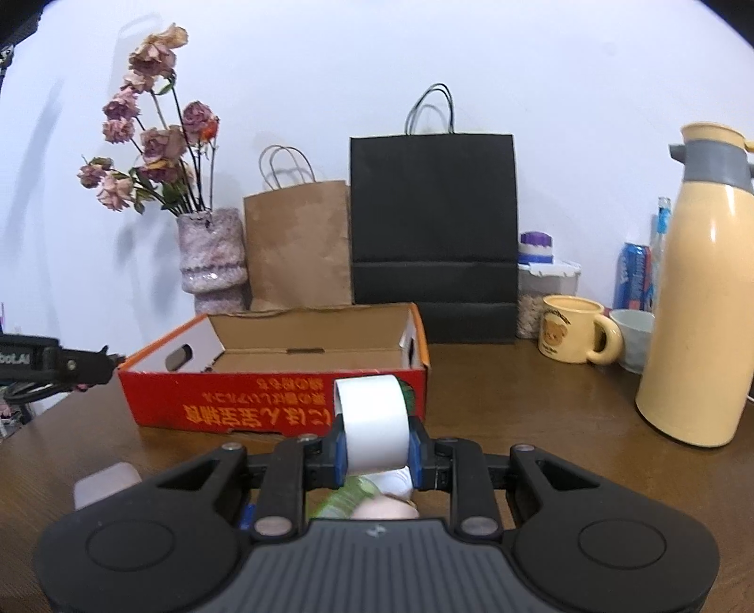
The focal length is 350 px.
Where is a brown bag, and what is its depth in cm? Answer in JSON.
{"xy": [297, 228], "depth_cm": 58.1}
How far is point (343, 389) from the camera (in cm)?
13.2
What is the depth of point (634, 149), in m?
0.48
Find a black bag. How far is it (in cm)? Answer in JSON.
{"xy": [433, 201], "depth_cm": 48.8}
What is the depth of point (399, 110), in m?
0.54
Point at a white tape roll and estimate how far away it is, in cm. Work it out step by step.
Position in the image: (370, 403)
Edge pixels: (365, 376), (379, 471)
Apparent span = √((379 - 365)² + (471 - 376)²) = 96 px
True span ≈ 3.7 cm
Depth = focal length × true span / apparent span = 350 × 3.7 / 96 = 13.5 cm
